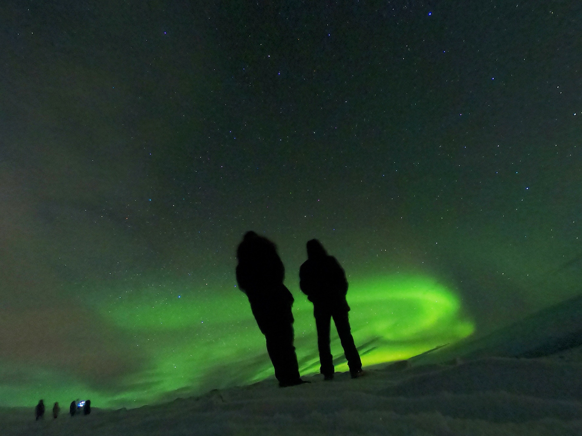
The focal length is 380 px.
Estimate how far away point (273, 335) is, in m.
4.147
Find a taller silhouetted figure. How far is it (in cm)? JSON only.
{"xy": [269, 302], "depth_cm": 414.7}
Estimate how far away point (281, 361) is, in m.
4.068
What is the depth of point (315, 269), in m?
4.294
